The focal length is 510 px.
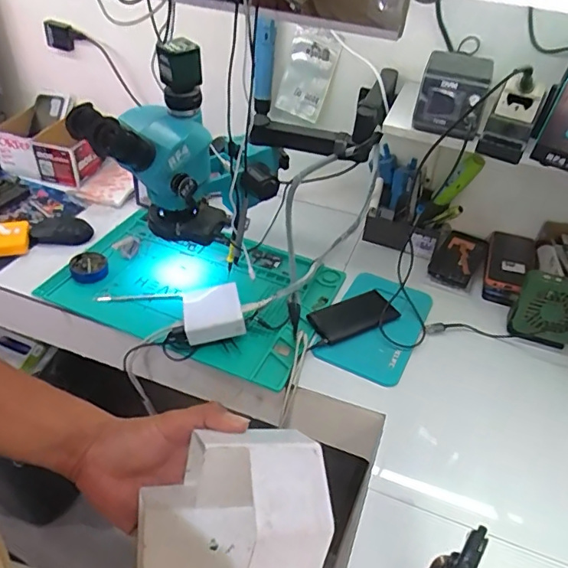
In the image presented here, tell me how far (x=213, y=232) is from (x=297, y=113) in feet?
0.94

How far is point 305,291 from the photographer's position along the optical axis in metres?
0.86

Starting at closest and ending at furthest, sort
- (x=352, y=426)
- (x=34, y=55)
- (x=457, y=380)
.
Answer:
(x=352, y=426), (x=457, y=380), (x=34, y=55)

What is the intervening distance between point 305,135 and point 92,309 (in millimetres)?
432

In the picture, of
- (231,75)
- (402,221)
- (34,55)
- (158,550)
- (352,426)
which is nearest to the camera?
(158,550)

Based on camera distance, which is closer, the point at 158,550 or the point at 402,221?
the point at 158,550

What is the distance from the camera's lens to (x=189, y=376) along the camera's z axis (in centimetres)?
80.9

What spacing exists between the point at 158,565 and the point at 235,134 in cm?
50.7

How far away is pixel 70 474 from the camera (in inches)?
16.11

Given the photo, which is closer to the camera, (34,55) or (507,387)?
(507,387)

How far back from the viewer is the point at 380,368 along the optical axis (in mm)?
732

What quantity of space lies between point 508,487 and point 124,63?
3.337 ft

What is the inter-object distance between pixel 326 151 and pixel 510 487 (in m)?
0.60

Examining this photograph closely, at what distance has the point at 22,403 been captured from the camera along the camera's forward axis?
406mm

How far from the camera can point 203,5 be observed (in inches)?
23.01

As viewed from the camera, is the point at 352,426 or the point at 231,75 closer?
the point at 231,75

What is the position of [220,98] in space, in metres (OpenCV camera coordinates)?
(-0.079, -0.232, 0.632)

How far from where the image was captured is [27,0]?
950mm

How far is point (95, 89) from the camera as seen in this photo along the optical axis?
1026 mm

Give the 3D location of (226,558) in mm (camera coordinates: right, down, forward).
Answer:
(-40, 191, 352)

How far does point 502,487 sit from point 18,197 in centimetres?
101.7

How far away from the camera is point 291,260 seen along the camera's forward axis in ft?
2.85

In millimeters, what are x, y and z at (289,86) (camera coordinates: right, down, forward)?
(10, -340, 873)
